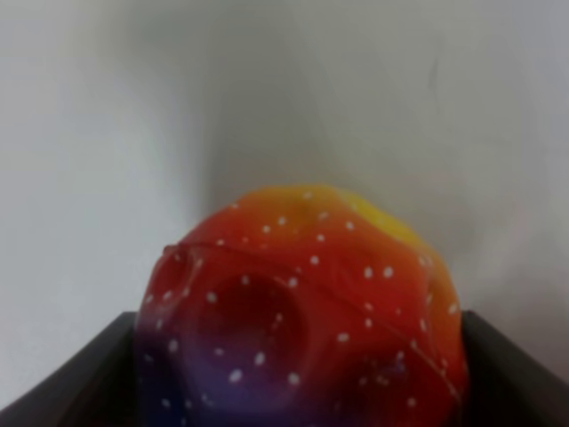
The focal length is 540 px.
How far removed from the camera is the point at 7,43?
0.15 m

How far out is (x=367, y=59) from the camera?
14.0 centimetres

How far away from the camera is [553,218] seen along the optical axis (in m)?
0.14

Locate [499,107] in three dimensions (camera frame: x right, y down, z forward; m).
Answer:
(0.054, -0.027, 0.139)

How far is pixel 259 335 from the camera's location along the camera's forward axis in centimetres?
8.6

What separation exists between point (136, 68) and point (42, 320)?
0.264 ft

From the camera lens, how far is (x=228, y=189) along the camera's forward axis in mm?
150

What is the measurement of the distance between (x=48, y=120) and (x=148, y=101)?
2.9cm

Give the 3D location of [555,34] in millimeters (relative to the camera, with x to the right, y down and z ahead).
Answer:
(66, -44, 134)

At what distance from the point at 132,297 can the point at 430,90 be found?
0.10m

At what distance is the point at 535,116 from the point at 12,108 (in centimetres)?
14.0

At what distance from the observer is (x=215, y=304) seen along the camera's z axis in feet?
0.29

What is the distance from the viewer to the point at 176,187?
15.2cm

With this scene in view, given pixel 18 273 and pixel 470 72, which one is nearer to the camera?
pixel 470 72

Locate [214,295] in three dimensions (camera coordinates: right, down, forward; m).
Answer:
(-0.012, 0.013, 0.088)

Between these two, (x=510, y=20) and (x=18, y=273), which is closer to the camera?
(x=510, y=20)

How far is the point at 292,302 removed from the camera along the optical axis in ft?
0.28

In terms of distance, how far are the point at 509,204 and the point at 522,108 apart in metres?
0.03

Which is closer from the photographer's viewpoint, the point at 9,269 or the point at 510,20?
the point at 510,20

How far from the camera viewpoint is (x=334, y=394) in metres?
0.08

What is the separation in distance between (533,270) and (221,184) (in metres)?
0.09
